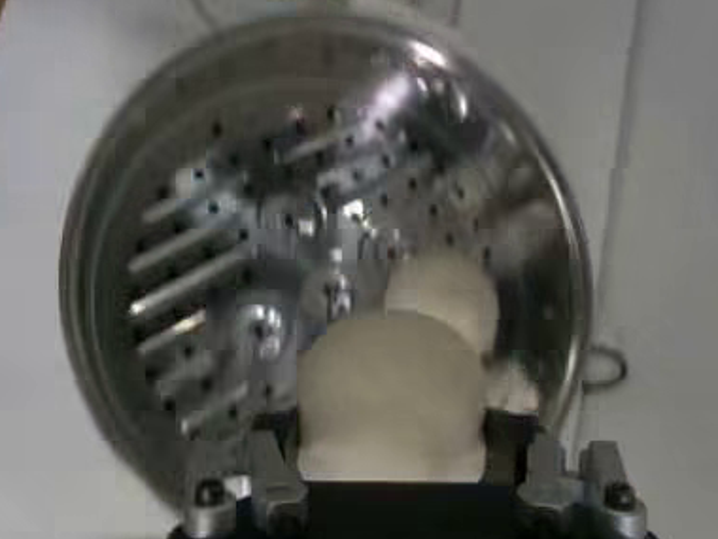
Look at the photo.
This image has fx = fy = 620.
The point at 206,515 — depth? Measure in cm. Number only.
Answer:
14.2
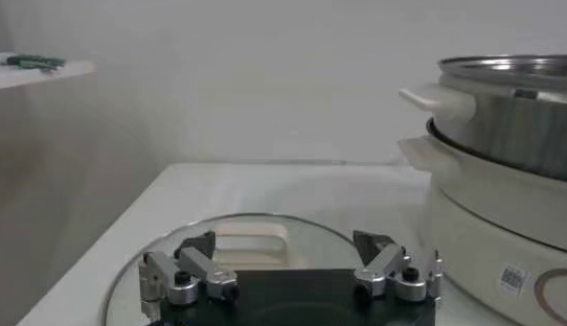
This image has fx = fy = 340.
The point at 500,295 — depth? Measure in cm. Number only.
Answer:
31.0
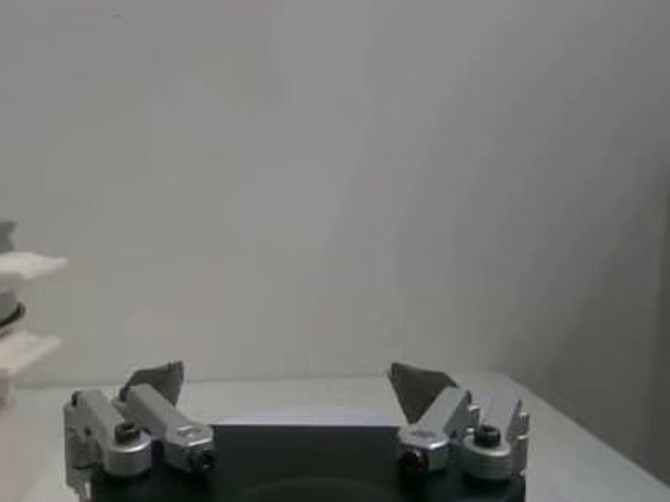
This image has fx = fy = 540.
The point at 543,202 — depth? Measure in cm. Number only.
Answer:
73.6
